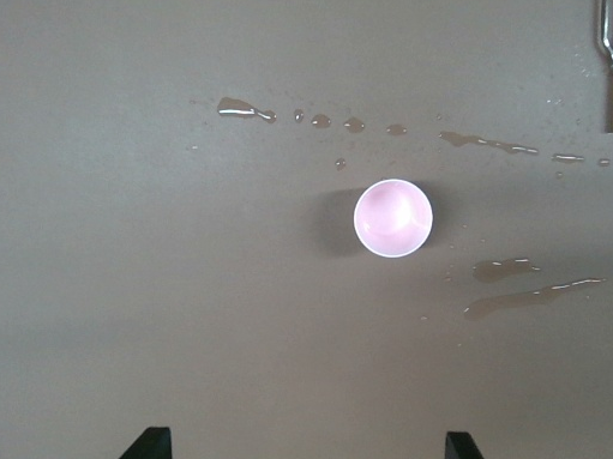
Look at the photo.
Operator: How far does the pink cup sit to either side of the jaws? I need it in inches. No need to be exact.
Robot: 3 in right, more or less.
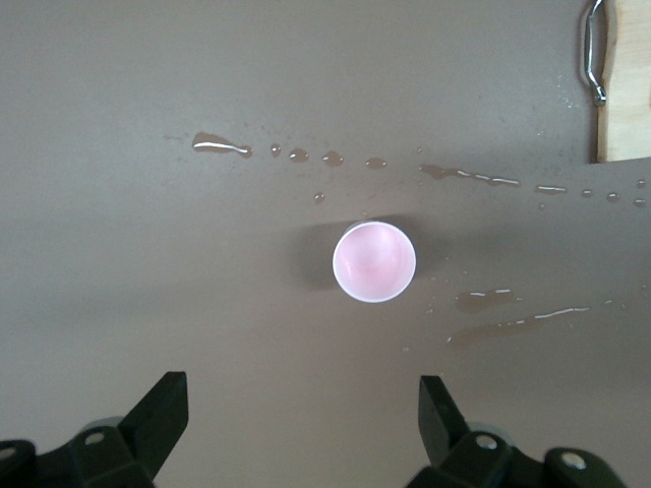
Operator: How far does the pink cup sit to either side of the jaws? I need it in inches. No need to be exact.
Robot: 2 in right, more or less.
